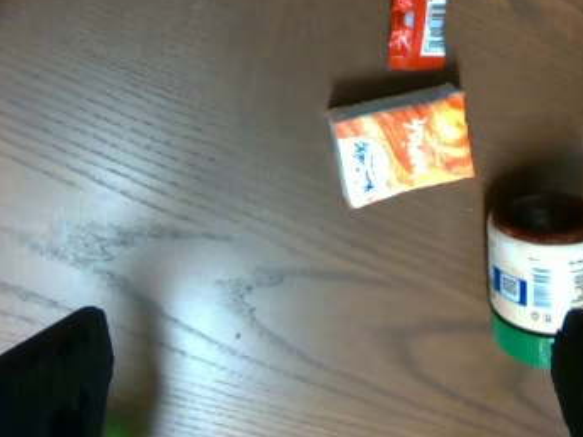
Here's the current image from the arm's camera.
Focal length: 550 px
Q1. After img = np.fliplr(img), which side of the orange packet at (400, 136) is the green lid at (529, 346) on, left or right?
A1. Left.

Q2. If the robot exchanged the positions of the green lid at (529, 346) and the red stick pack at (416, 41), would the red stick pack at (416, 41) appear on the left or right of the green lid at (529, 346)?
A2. Right.

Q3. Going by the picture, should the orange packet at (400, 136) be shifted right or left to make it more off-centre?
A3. Right.

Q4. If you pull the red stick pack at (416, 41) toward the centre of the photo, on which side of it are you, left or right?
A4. Left.

